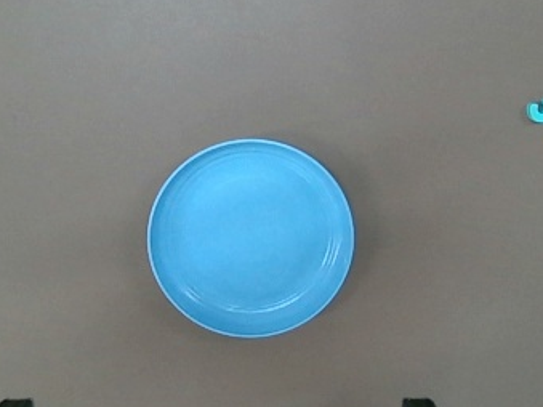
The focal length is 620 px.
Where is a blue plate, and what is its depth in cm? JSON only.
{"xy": [249, 225], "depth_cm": 61.2}
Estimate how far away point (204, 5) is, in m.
0.575
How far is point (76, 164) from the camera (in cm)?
60.1
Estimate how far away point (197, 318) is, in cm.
61.2
